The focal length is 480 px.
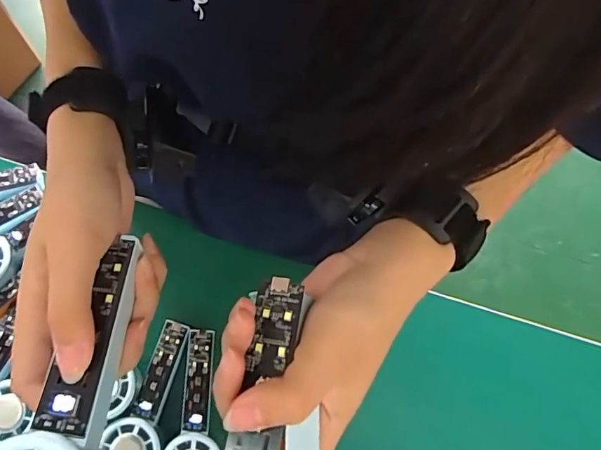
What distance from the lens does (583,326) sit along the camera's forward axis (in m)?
1.27

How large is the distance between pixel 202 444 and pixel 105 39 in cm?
36.8

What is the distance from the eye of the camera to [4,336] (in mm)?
452

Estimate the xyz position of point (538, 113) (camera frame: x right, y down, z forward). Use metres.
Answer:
(0.082, -0.040, 0.179)

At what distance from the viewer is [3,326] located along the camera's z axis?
1.492 feet

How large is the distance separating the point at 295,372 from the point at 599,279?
4.386ft

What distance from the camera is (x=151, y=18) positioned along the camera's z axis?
210 mm

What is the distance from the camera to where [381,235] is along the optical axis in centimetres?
27.5

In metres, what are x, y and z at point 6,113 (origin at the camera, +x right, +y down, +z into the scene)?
(-0.541, -0.205, 0.799)

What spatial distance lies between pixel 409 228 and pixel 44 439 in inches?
7.82

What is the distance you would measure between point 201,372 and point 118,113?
0.30 metres

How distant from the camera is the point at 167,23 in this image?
0.21 m

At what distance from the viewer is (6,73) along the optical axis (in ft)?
3.93

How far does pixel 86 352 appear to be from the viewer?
0.21 m

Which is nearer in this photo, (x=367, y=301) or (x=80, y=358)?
(x=80, y=358)

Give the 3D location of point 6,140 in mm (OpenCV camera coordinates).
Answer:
(-532, -152, 790)

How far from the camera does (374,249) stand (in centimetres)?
26.6

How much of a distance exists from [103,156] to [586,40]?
8.30 inches

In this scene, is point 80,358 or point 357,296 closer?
point 80,358

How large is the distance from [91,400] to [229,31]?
0.18 metres
